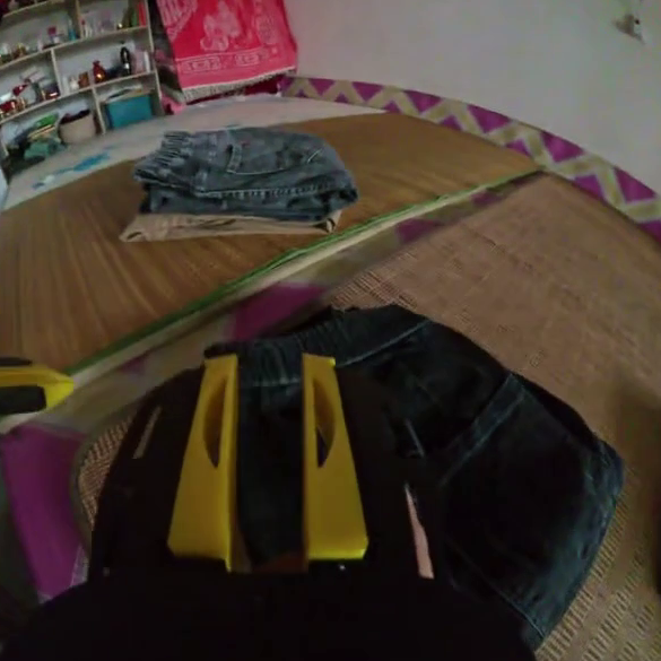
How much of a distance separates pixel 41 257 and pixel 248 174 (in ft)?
1.86

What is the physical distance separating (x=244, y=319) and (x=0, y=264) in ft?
2.58

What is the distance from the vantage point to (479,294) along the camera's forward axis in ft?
1.97

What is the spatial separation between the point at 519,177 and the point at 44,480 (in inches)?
69.07

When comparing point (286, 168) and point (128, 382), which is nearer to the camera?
point (128, 382)

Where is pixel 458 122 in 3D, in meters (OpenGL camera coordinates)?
(0.850, 1.308, -1.750)

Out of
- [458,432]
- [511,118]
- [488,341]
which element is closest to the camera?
[458,432]

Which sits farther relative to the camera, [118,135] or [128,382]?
[118,135]

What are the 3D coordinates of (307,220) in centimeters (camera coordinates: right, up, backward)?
(-4.2, 22.6, -64.5)

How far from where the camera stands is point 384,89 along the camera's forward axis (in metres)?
1.94

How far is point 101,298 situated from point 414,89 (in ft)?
7.52

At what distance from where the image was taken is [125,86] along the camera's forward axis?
6.061 ft

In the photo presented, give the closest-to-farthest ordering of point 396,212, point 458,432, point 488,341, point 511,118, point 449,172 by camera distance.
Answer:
point 458,432 → point 488,341 → point 396,212 → point 449,172 → point 511,118

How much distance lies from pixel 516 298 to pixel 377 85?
2154 mm

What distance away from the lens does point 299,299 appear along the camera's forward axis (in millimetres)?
529

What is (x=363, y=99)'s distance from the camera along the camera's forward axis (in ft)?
6.79

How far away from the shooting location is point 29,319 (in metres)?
0.44

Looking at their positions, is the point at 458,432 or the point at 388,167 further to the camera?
the point at 388,167

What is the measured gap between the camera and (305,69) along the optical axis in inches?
86.97

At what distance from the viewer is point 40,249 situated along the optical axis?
2.006 ft

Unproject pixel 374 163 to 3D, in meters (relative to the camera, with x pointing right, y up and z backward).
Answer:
(0.170, 0.587, -1.062)

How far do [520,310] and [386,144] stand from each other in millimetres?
1040

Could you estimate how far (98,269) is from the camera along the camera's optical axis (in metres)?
0.54
